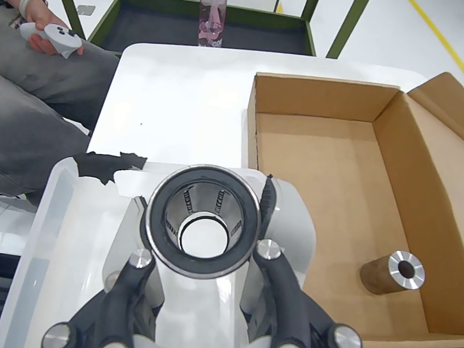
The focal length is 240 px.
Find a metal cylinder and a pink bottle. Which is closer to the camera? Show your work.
Metal cylinder: at (394, 274), depth ≈ 22.1 cm
Pink bottle: at (212, 7), depth ≈ 62.9 cm
Compare the depths: 22.1 < 62.9
Closer: metal cylinder
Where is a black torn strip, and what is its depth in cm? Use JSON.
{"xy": [101, 166], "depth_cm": 21.5}
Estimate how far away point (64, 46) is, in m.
0.465
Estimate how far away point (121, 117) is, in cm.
36.3
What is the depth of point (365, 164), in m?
0.335
